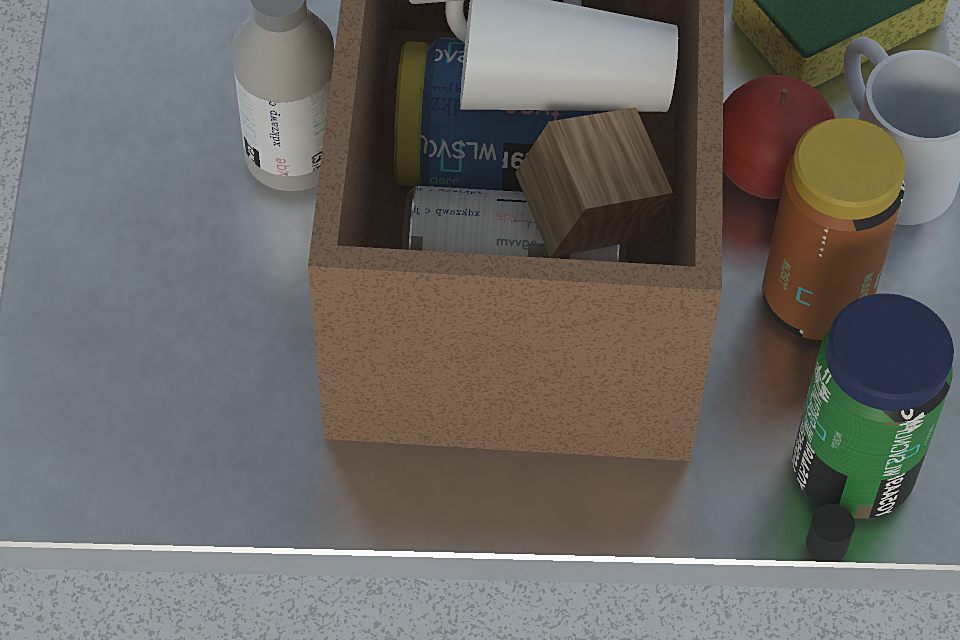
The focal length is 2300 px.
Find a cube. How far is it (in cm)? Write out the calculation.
Pixel: (593, 181)
Edge pixels: (529, 207), (655, 155)
Size in pixels = sqrt((655 - 529)^2 + (207 - 155)^2) = 136 px
Physical size ≈ 7.4 cm
Depth = focal length * physical size / size in pixels = 2300 * 7.4 / 136 = 125.1 cm
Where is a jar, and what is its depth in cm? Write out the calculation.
Pixel: (873, 404)
Edge pixels: (811, 382), (935, 426)
Size in pixels = sqrt((935 - 811)^2 + (426 - 382)^2) = 132 px
Physical size ≈ 6.6 cm
Depth = focal length * physical size / size in pixels = 2300 * 6.6 / 132 = 115.0 cm
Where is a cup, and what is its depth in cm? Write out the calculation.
Pixel: (565, 58)
Edge pixels: (464, 54), (676, 56)
Size in pixels = sqrt((676 - 464)^2 + (56 - 54)^2) = 212 px
Physical size ≈ 11.2 cm
Depth = focal length * physical size / size in pixels = 2300 * 11.2 / 212 = 121.5 cm
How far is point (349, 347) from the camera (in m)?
1.173
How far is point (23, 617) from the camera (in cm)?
197.3
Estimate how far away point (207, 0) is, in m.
1.420
